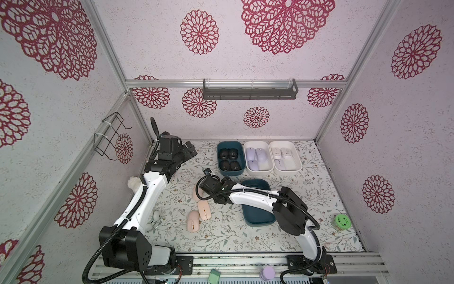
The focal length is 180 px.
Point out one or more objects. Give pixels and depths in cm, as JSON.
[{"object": "black mouse", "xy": [222, 153], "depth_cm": 113.0}, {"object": "large purple mouse bottom", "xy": [262, 154], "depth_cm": 112.1}, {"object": "green round toy", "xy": [342, 222], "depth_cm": 83.0}, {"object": "purple round cap", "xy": [267, 273], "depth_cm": 65.8}, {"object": "green connector block", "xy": [214, 275], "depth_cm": 71.1}]
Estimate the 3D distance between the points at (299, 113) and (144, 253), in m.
1.090
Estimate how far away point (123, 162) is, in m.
0.964
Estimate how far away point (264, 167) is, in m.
1.080
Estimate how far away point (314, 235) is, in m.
0.584
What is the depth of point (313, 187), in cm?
100.3
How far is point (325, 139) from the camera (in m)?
1.220
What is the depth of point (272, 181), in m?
1.029
